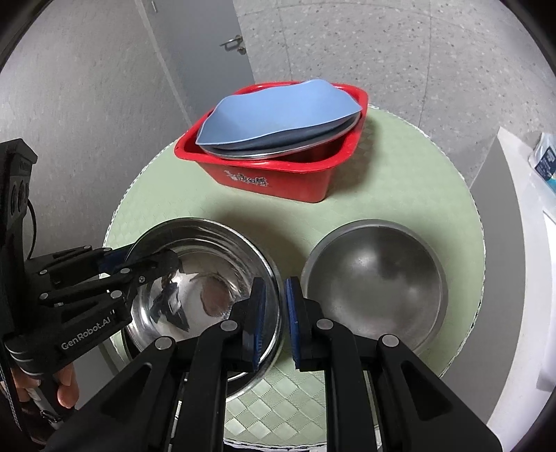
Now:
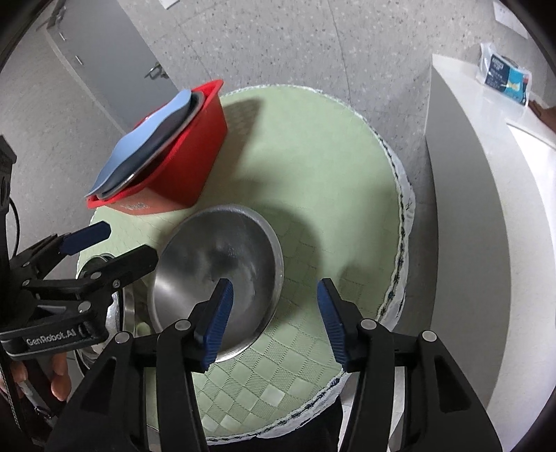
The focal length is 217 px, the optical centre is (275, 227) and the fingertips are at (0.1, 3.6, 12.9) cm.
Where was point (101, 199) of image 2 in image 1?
[212, 154]
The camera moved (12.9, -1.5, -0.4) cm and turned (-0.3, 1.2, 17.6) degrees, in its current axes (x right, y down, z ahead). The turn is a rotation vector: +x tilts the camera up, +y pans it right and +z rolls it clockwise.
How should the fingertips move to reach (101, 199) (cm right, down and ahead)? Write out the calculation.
Match in image 1: (212, 154)
Lens distortion: too large to triangulate
Estimated depth: about 19.2 cm
Right of the camera: about -20.5 cm
Down from the camera: about -3.4 cm
Offset = (right, down, depth) - fingertips = (-20.5, -3.4, 19.2) - (0.1, 3.6, 12.9) = (-20.6, -7.0, 6.3) cm
Between the fingers? no
